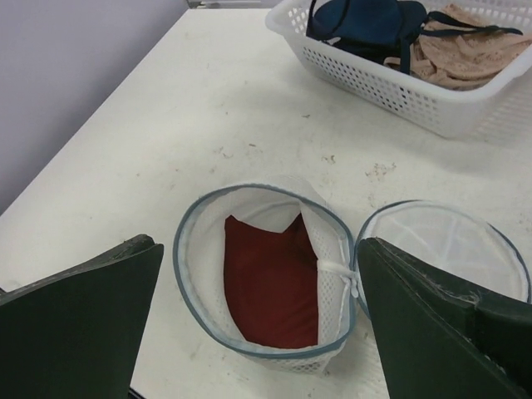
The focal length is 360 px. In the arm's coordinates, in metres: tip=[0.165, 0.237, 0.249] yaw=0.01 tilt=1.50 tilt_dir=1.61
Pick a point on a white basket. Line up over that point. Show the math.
White basket: at (447, 111)
Spot straight below the gripper: (326, 343)
Error right in the picture ≈ 0.151 m
Error up in the picture ≈ 0.227 m
Picture right, in the arm's axes = (cos(yaw), sin(yaw)) = (cos(0.01), sin(0.01)) = (1.000, 0.010)
Picture up, in the arm's axes = (-sin(yaw), cos(yaw)) = (-0.010, 1.000)
Move = error right × picture right + error up × picture up = 0.151 × (1.000, 0.010) + 0.227 × (-0.010, 1.000) = (0.149, 0.229) m
New position = tip + move = (0.165, 0.237) + (0.149, 0.229) = (0.314, 0.466) m
Distance to move = √(0.149² + 0.229²) = 0.273 m
Lined up already (within 0.02 m)? 0.273 ≥ 0.02, so no
